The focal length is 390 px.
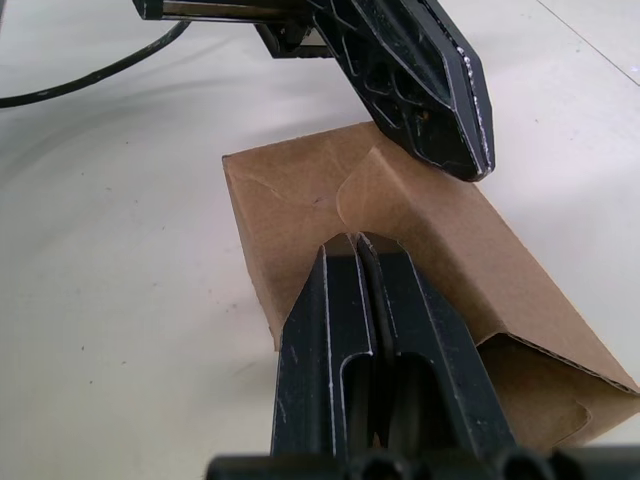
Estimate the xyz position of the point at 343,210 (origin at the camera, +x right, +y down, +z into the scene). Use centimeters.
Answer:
(0.7, -0.8, 11.2)

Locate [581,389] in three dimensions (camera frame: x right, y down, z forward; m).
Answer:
(0.054, 0.032, 0.081)

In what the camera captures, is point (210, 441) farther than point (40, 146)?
No

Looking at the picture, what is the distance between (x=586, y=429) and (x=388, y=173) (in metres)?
0.073

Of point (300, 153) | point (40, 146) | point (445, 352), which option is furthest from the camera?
point (40, 146)

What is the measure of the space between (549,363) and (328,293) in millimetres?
51

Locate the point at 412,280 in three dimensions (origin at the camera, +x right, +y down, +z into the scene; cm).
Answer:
(1.8, 0.8, 7.7)

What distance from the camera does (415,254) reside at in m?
0.095

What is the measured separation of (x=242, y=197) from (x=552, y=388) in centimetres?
8.8

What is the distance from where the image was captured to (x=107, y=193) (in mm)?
191

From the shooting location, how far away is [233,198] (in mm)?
114

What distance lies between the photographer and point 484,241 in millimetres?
97

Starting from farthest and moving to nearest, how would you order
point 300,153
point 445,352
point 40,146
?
point 40,146 > point 300,153 > point 445,352

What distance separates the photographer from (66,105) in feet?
0.714

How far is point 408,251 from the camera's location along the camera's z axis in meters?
0.097

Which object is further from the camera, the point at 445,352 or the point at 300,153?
the point at 300,153

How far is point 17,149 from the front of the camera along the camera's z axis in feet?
0.665

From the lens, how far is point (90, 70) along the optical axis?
224 mm

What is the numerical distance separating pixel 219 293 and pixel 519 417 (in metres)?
0.120

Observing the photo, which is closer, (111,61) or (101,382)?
(101,382)

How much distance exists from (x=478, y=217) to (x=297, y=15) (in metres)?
0.083

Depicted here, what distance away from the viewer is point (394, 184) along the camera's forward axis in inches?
4.15

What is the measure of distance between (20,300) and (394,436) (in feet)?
0.544
